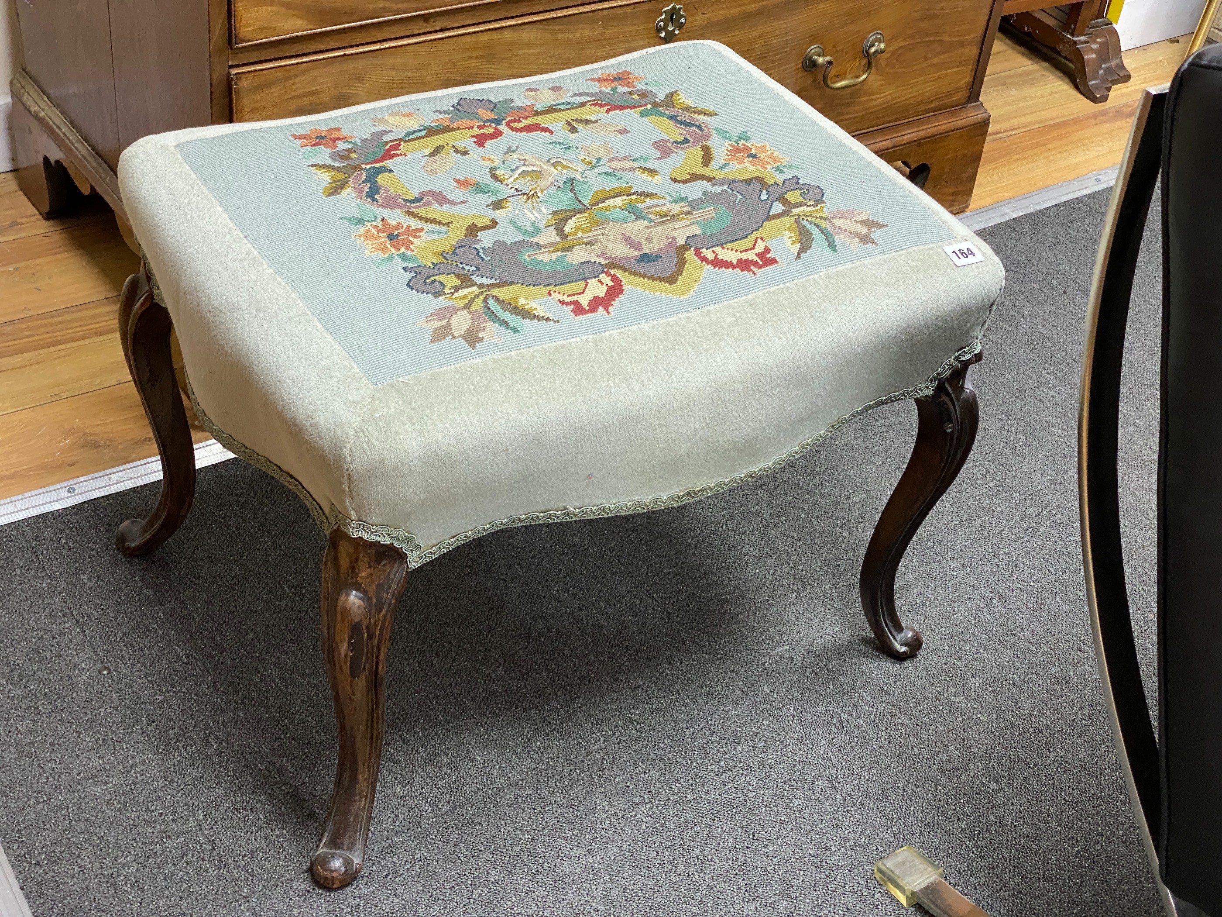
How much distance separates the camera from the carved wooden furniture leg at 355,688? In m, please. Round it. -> 1.4m
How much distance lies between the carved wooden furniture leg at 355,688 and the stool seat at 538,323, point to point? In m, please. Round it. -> 0.3m
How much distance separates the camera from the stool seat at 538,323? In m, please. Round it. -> 1.3m
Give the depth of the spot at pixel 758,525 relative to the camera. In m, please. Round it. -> 1.8m
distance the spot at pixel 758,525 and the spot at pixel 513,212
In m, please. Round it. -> 0.5m
